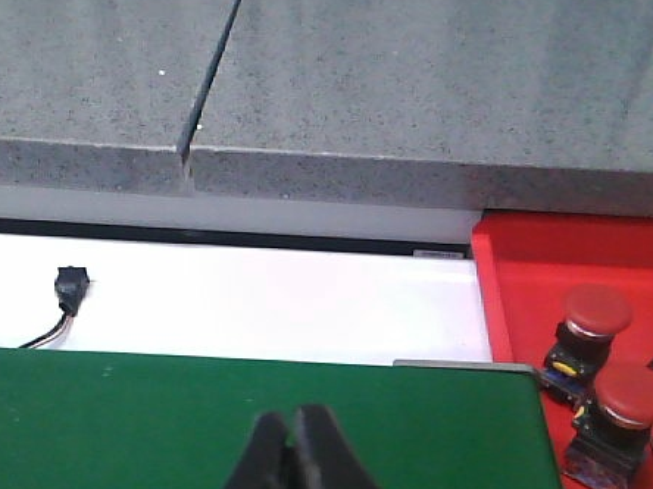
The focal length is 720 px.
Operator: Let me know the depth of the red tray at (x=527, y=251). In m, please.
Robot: Around 0.553 m.
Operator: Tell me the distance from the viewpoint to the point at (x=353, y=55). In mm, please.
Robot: Around 617 mm.
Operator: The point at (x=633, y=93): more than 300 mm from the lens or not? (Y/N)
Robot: Y.
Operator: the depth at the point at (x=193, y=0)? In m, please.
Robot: Around 0.694 m.
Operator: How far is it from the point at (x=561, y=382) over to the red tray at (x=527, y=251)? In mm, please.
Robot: Around 137 mm.
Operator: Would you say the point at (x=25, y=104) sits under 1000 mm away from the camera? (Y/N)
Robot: Y.
